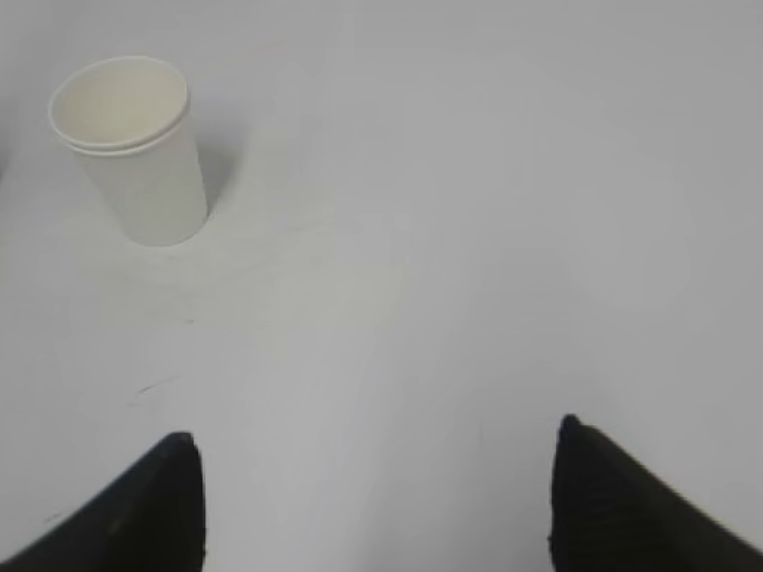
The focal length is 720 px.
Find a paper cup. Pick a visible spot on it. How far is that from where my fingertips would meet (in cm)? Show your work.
Where the fingertips would meet: pixel (377, 476), depth ≈ 12.1 cm
Paper cup: pixel (119, 110), depth ≈ 40.6 cm
Forward = object depth - fingertip depth = 40.6 - 12.1 = 28.5 cm
Right of the fingertips ≈ -14.8 cm
Down from the fingertips ≈ -14.6 cm
Straight-line distance = √(forward² + right² + down²) = √(28.5² + (-14.8)² + (-14.6)²) = 35.3 cm
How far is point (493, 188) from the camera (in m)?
0.468
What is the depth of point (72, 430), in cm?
37.4
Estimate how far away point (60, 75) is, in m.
0.544
